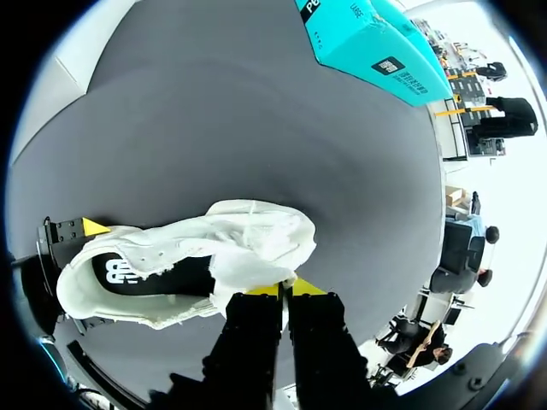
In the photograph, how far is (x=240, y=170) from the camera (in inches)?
8.20

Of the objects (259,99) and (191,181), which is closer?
(191,181)

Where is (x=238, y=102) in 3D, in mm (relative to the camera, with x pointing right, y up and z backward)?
(-63, 139, -197)

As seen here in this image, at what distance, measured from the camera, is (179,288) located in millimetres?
183

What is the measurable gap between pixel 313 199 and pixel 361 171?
4.52 inches

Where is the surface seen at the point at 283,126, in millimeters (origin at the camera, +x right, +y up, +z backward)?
(-4, 114, -226)

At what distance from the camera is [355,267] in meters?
0.311

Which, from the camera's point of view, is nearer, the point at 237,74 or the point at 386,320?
the point at 237,74

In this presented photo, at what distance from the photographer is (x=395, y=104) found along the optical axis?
34.6cm

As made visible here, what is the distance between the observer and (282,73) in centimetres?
21.6

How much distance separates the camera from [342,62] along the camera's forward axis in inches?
9.16

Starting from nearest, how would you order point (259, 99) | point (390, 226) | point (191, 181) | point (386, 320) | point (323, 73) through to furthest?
1. point (191, 181)
2. point (259, 99)
3. point (323, 73)
4. point (390, 226)
5. point (386, 320)

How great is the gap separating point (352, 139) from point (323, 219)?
151 millimetres

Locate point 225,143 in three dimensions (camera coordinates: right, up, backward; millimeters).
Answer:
(-74, 80, -197)

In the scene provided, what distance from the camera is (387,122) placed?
1.076ft

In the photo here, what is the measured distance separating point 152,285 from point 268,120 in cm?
26.6

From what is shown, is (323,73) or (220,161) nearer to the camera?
(220,161)

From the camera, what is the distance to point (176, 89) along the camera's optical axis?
0.520ft

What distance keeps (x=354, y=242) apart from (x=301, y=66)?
1.052ft

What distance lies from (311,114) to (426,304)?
397.0 centimetres

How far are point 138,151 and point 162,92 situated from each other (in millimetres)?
83

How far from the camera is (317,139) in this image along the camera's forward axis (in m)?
0.251

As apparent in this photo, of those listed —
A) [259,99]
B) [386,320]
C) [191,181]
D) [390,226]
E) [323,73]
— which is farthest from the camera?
[386,320]
